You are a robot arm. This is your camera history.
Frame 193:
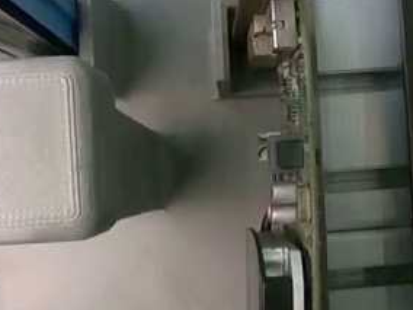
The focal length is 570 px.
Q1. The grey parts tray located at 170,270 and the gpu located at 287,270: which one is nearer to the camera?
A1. the gpu

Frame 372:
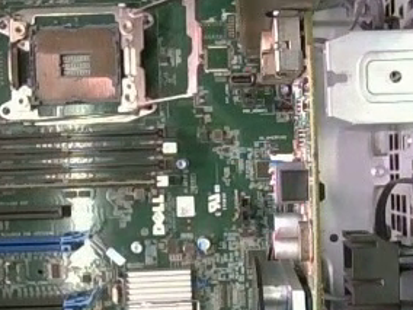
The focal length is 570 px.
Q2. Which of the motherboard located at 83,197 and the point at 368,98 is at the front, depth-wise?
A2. the point at 368,98

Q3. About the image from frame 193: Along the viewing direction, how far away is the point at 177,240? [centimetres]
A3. 22.8 cm

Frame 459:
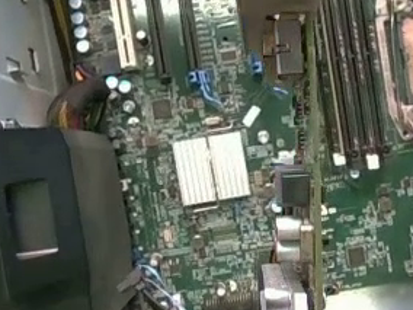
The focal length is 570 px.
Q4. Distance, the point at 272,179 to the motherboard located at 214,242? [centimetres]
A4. 5.5 cm

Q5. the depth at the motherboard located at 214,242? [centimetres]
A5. 37.1 cm

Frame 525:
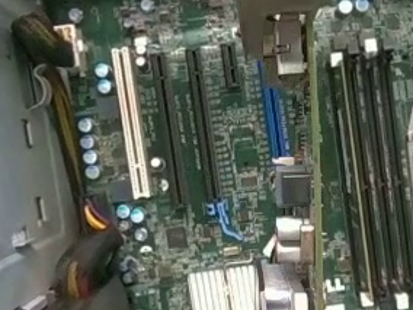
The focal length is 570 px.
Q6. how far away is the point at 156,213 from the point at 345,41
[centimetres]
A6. 15.0 cm

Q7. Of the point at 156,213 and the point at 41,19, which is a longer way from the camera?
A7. the point at 156,213

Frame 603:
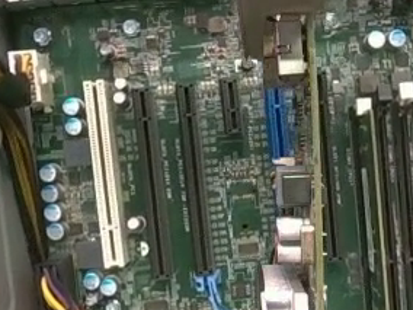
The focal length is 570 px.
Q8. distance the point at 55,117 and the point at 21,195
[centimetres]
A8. 4.0 cm

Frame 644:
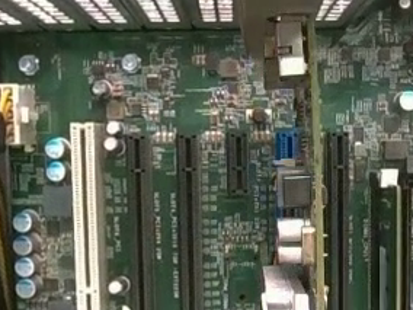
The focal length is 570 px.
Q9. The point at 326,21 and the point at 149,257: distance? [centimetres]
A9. 11.9 cm

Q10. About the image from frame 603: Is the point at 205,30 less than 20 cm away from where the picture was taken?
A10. nope

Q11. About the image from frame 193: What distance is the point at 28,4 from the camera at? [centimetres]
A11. 15.8 cm

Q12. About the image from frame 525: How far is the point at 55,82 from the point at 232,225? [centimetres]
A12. 12.6 cm

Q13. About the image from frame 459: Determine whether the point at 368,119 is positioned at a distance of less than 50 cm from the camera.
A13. yep

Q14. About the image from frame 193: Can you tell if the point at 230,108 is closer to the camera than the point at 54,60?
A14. nope

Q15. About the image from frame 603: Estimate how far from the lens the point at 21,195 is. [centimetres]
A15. 26.8 cm

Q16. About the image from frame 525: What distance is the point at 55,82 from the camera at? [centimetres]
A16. 31.4 cm

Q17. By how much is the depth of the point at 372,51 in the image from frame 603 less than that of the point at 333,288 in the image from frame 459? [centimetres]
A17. 9.3 cm

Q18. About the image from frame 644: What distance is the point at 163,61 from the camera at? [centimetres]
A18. 24.2 cm

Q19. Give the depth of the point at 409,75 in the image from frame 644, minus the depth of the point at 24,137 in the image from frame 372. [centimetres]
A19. -15.0 cm

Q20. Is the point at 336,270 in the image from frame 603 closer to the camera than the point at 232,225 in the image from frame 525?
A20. yep

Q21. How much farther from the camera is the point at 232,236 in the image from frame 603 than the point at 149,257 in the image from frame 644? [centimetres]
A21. 3.7 cm

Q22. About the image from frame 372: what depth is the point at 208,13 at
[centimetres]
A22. 38.4 cm

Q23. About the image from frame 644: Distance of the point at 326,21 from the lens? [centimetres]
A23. 22.7 cm

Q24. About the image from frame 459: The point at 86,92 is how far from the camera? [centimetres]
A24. 31.0 cm

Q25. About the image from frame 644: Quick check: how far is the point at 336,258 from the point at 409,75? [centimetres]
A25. 8.3 cm

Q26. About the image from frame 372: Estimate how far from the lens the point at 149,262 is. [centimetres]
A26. 38.0 cm

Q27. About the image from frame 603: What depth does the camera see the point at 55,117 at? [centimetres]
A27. 27.9 cm

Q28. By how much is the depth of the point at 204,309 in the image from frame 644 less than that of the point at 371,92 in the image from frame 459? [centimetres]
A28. 12.0 cm

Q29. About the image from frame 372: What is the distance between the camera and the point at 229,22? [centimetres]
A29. 38.3 cm

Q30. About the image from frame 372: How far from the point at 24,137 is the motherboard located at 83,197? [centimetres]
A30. 5.5 cm

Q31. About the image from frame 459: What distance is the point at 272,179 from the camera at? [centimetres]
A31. 36.8 cm

